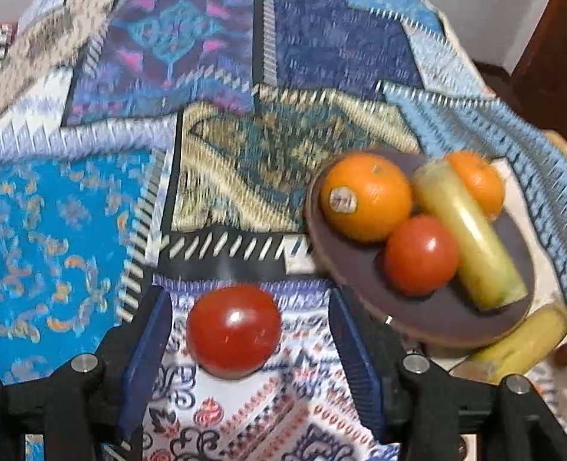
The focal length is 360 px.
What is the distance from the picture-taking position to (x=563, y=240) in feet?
0.925

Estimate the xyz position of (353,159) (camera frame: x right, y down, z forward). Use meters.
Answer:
(0.047, -0.047, 0.236)

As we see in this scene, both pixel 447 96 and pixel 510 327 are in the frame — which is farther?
pixel 447 96

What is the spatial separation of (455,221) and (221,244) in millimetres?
154

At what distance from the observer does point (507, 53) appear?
1808 mm

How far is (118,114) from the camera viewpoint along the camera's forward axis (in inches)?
11.71

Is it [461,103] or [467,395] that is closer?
[467,395]

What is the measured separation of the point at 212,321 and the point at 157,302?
0.065 metres

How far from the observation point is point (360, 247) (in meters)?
0.243

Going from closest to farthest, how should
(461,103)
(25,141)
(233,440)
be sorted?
(233,440) → (25,141) → (461,103)

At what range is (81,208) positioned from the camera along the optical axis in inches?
9.05

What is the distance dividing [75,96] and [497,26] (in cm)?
222.3

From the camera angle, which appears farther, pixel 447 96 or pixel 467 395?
pixel 447 96

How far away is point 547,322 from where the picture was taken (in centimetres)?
19.8

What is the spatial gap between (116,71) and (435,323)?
0.367m

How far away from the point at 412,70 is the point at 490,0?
5.687 feet

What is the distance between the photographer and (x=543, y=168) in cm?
30.8

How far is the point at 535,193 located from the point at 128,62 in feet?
1.457

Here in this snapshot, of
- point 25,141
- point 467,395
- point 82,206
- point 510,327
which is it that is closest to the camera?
point 467,395

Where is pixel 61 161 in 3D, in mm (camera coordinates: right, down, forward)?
(-188, -56, 262)

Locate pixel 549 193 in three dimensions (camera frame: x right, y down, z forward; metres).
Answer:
(0.277, -0.032, 0.300)

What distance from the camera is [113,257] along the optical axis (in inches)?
8.06

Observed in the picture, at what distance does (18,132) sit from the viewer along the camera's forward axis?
26.8 cm
